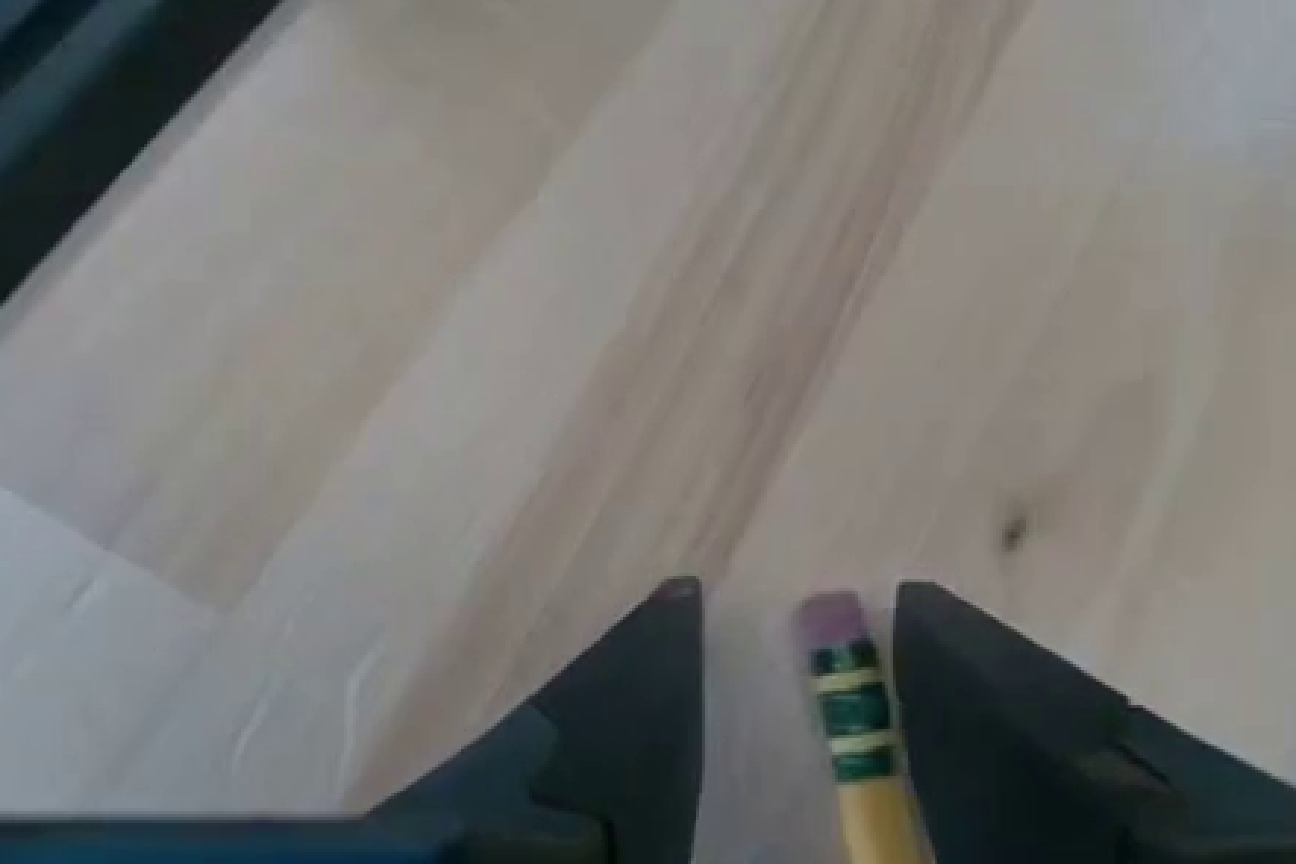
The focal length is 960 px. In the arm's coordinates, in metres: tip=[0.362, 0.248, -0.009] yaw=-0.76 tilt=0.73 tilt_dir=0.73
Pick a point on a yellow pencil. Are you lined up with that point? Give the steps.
Yellow pencil: at (865, 774)
Spot straight below the gripper: (810, 640)
Gap right in the picture ≈ 0.005 m
Gap up in the picture ≈ -0.014 m
Picture right, in the arm's axes = (cos(yaw), sin(yaw)) = (cos(-0.76), sin(-0.76)) = (0.725, -0.689)
Picture up, in the arm's axes = (-sin(yaw), cos(yaw)) = (0.689, 0.725)
Move = gap right × picture right + gap up × picture up = 0.005 × (0.725, -0.689) + (-0.014) × (0.689, 0.725) = (-0.006, -0.014) m
New position = tip + move = (0.362, 0.248) + (-0.006, -0.014) = (0.356, 0.234) m
Distance to move = √((-0.006)² + (-0.014)²) = 0.015 m
Lined up (within 0.02 m)? 0.015 < 0.02, so yes
